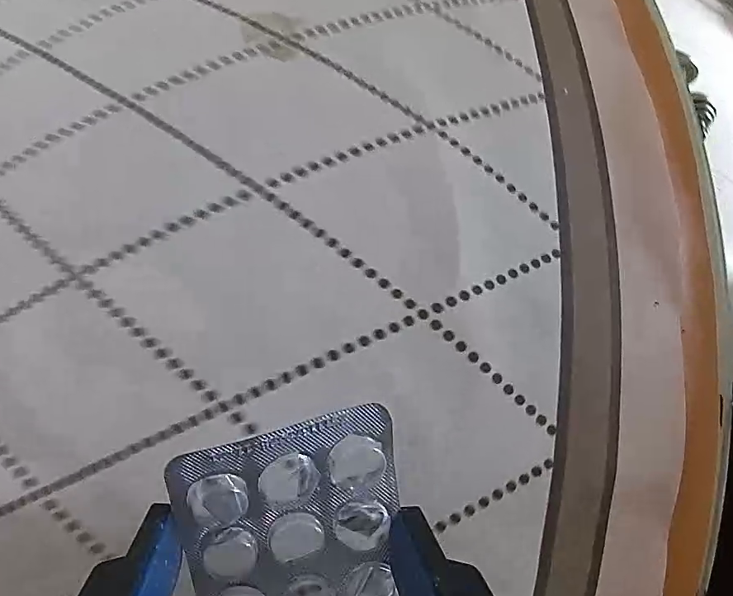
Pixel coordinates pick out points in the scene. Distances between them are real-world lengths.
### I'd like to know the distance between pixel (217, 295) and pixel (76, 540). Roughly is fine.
About 80 mm, straight-line.

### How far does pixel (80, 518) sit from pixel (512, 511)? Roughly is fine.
About 121 mm, straight-line.

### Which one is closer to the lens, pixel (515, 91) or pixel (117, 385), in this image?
Pixel (117, 385) is closer.

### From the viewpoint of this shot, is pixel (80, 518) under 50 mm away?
No

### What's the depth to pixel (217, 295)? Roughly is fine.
130 mm or so.

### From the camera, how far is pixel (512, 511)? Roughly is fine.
About 130 mm from the camera.

